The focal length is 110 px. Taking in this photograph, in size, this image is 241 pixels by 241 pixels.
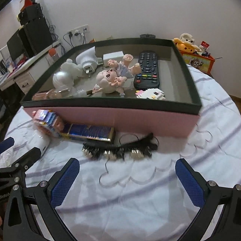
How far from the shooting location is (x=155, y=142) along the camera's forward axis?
135 mm

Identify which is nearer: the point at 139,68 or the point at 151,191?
the point at 151,191

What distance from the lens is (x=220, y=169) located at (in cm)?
9.5

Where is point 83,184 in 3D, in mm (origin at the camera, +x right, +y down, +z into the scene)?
(-46, 76, 118)

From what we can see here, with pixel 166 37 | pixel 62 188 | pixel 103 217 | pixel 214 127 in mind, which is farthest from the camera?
pixel 166 37

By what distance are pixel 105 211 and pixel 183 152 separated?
0.12 metres

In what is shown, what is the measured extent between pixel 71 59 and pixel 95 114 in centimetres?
25.9

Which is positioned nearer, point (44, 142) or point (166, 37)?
point (44, 142)

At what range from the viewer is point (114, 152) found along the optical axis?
5.21 inches

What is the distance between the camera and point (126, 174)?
119 mm

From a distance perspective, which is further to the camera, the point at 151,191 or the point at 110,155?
the point at 110,155

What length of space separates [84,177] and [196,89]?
0.17 metres

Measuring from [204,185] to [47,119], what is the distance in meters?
0.18

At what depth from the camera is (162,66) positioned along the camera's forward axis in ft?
0.77

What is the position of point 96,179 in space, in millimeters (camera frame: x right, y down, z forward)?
(-30, 69, 121)

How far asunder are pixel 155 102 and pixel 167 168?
3.01 inches

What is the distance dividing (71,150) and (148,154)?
10.4 centimetres

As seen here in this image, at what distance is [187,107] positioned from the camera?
3.71 inches

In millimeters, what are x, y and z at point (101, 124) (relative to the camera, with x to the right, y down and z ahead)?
(-24, 5, 147)

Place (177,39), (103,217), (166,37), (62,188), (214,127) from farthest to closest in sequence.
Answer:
(166,37) > (177,39) > (214,127) > (103,217) > (62,188)

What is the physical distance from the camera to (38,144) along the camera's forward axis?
5.61 inches

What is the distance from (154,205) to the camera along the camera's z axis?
0.09m

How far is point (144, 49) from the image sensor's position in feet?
0.83
